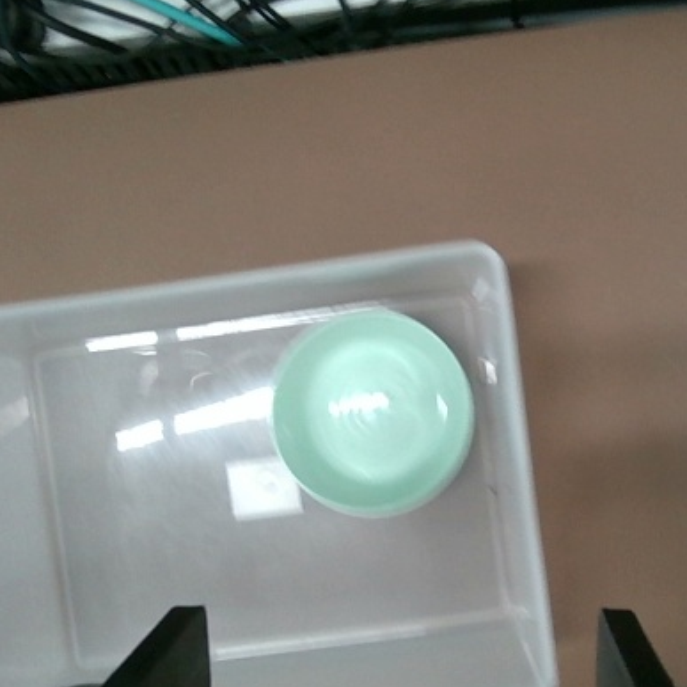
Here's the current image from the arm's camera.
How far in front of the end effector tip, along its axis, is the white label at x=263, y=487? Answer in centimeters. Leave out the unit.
27.8
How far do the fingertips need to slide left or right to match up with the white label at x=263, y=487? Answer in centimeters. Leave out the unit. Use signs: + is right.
-10.8
